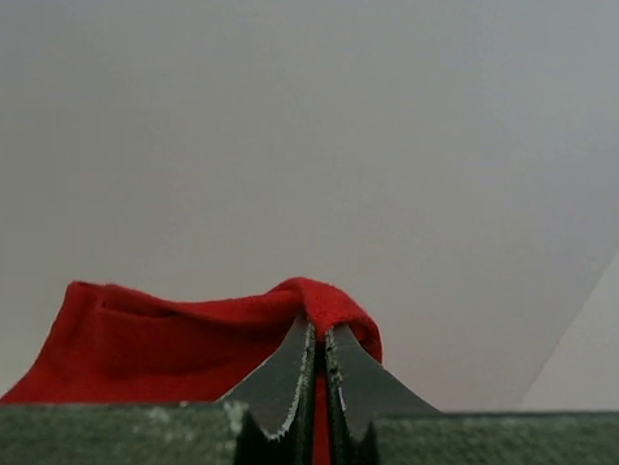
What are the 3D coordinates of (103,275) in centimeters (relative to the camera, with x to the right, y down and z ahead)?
(-23.8, 5.0, 59.6)

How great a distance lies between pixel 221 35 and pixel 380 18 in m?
0.14

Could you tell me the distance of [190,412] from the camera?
3.4 cm

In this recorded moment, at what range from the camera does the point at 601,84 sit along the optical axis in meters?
0.48

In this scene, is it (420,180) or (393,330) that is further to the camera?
(393,330)

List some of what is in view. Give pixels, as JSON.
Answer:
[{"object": "cloth", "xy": [160, 332]}]

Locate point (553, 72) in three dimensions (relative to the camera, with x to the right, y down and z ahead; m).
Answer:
(0.231, -0.152, 0.477)

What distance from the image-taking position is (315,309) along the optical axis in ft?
0.44

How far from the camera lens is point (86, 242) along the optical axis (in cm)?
57.6

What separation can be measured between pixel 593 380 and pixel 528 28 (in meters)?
0.40

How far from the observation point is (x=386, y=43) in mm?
465

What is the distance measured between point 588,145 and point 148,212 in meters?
0.47

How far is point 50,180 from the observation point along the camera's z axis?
1.762ft

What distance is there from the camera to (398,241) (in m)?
0.57

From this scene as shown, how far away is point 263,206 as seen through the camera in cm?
55.1

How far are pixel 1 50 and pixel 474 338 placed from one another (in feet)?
1.97

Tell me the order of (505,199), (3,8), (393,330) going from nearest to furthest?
(3,8), (505,199), (393,330)
